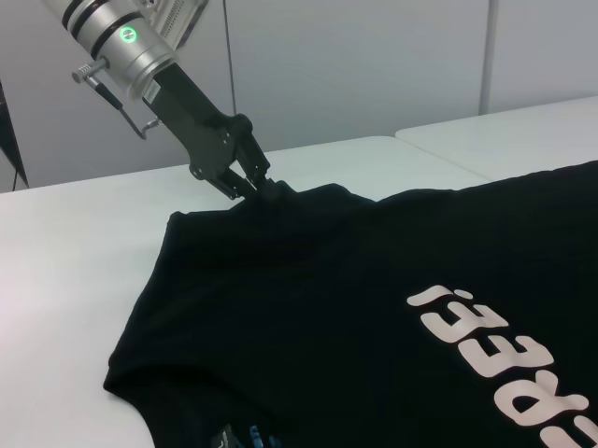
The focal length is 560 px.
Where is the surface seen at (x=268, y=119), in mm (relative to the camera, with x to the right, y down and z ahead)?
(-53, -159, 843)

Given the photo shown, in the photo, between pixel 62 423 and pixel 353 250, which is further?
pixel 353 250

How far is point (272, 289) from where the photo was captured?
43.7 centimetres

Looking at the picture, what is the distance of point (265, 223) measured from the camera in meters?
0.525

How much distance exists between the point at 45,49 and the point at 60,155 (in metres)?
0.151

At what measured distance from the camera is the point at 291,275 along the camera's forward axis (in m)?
0.454

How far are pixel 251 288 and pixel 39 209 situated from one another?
1.022ft

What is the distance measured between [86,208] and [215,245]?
207mm

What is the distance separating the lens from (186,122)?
484mm

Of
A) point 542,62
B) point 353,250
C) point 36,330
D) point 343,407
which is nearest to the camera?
point 343,407

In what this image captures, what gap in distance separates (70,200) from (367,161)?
1.163ft

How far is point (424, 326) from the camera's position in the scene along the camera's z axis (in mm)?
384

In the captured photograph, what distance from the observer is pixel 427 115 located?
0.895m

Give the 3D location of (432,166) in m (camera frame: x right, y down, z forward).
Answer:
(0.154, -0.071, 0.684)

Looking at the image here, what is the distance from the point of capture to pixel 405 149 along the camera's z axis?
0.752 meters

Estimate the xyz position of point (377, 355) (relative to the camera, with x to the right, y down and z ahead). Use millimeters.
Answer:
(46, 82, 358)

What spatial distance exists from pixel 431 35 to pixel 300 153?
0.916ft

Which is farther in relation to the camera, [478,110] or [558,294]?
[478,110]

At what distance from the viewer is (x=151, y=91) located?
0.474 meters

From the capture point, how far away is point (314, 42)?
0.810m

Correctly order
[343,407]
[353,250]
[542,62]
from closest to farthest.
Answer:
[343,407] → [353,250] → [542,62]

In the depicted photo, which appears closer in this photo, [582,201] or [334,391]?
[334,391]

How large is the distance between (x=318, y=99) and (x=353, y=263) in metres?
0.440
